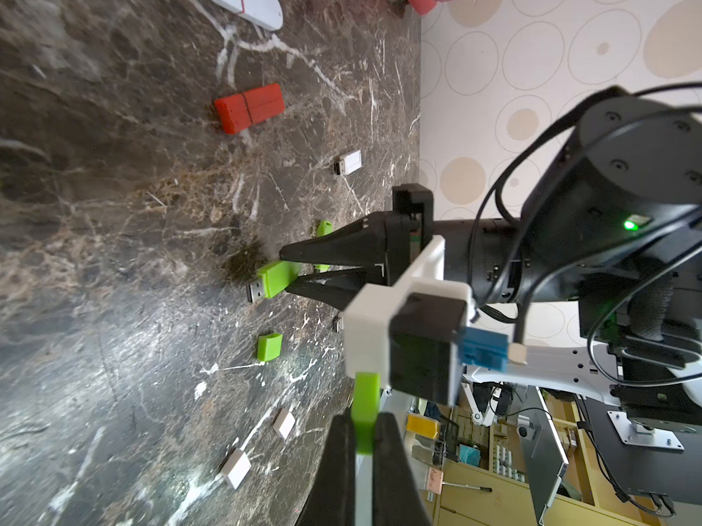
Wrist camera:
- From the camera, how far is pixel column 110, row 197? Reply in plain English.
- 12.7 cm or so.
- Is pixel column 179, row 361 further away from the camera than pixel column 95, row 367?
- Yes.
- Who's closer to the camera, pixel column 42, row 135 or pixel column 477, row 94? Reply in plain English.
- The closer one is pixel column 42, row 135.
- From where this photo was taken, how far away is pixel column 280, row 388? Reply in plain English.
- Around 25.4 cm.
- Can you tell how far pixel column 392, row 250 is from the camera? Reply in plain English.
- Around 17.5 cm.
